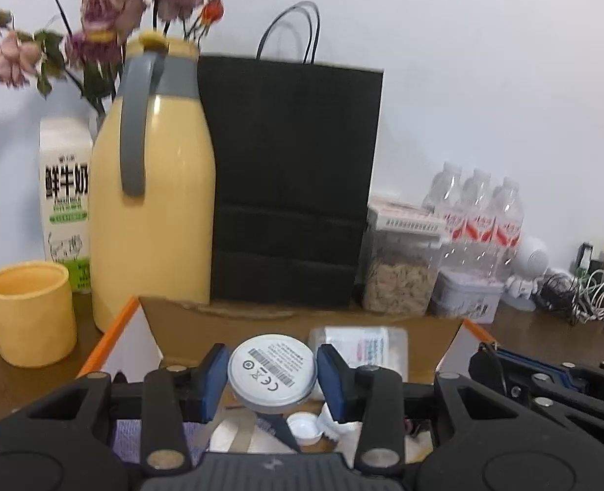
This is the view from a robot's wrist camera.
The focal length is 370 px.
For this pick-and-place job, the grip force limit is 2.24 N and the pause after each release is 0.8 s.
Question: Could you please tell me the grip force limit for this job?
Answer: The grip force limit is 2.24 N.

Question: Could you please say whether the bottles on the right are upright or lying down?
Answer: Upright

Question: Tell me the distance between the black paper bag at <291, 180> and the spot at pixel <520, 80>. Give it in metres.
Answer: 0.493 meters

Question: Which one's nearer, the spot at pixel <156, 465> or the small white cap at <303, 428>?
Answer: the spot at pixel <156, 465>

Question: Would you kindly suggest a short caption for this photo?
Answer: Gripper holding a round white-topped item over a box

Question: how far away is the small white cap at <303, 428> from the yellow mug at <31, 313>
Give it in metres.
Answer: 0.255 meters

Question: Determine whether the white packet at <357, 344> is positioned at a distance of less than 0.1 meters from the camera. Return a boolean.
Answer: false

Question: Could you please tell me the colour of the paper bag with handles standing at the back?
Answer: Black

